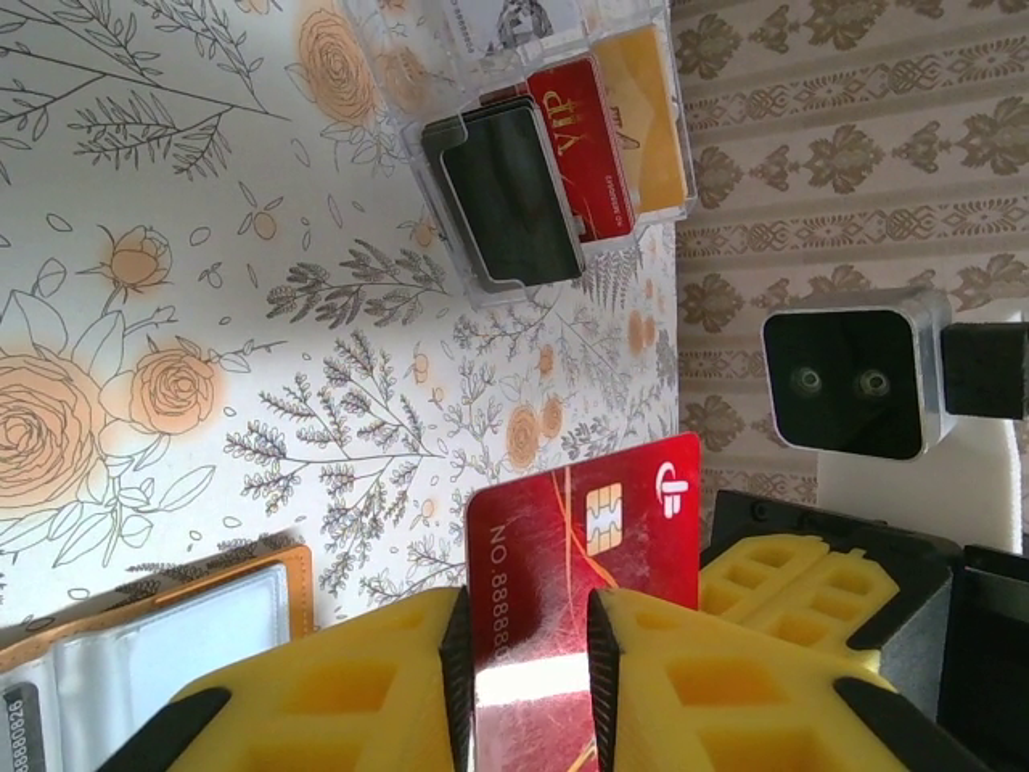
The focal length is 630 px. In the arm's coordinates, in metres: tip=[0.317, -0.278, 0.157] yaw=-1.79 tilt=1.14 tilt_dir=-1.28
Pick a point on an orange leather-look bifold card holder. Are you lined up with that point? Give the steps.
Orange leather-look bifold card holder: at (84, 682)
Where the gripper would land if lowered vertically: (519, 614)
Gap right in the picture ≈ 0.005 m (as if seen from straight overhead; perspective puts the point's pixel left of the landing spot)
Gap up in the picture ≈ -0.041 m
Picture right, in the arm's axes = (cos(yaw), sin(yaw)) = (cos(-1.79), sin(-1.79)) = (-0.217, -0.976)
Picture up, in the arm's axes = (-sin(yaw), cos(yaw)) = (0.976, -0.217)
Move = gap right × picture right + gap up × picture up = 0.005 × (-0.217, -0.976) + (-0.041) × (0.976, -0.217) = (-0.041, 0.004) m
Target = tip + move = (0.317, -0.278) + (-0.041, 0.004) = (0.276, -0.274) m
Distance to move = √((-0.041)² + 0.004²) = 0.041 m
Lined up (within 0.02 m)? 0.041 ≥ 0.02, so no
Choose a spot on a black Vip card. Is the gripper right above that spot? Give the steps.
Black Vip card: at (499, 176)
Where the gripper would land if lowered vertically: (519, 614)
Gap right in the picture ≈ 0.164 m (as if seen from straight overhead; perspective puts the point's pixel left of the landing spot)
Gap up in the picture ≈ 0.133 m
Picture right, in the arm's axes = (cos(yaw), sin(yaw)) = (cos(-1.79), sin(-1.79)) = (-0.217, -0.976)
Picture up, in the arm's axes = (-sin(yaw), cos(yaw)) = (0.976, -0.217)
Move = gap right × picture right + gap up × picture up = 0.164 × (-0.217, -0.976) + 0.133 × (0.976, -0.217) = (0.094, -0.189) m
Target = tip + move = (0.317, -0.278) + (0.094, -0.189) = (0.411, -0.467) m
Distance to move = √(0.094² + (-0.189)²) = 0.211 m
Lined up (within 0.02 m)? 0.211 ≥ 0.02, so no
